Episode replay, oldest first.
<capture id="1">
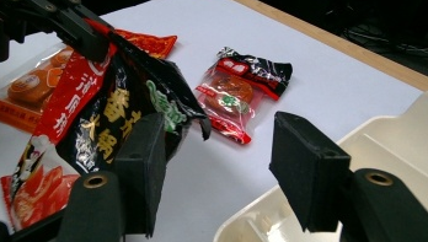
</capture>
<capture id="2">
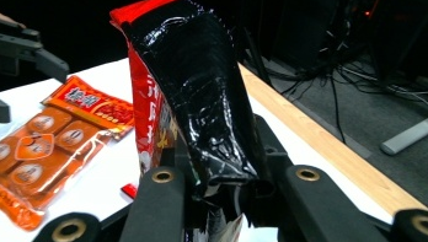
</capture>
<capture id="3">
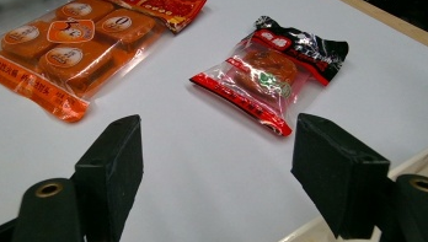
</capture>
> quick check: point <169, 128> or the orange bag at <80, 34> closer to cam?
point <169, 128>
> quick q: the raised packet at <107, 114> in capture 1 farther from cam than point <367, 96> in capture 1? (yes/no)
no
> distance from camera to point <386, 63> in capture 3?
324 millimetres
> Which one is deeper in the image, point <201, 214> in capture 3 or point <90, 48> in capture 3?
point <90, 48> in capture 3
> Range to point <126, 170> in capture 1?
67 millimetres
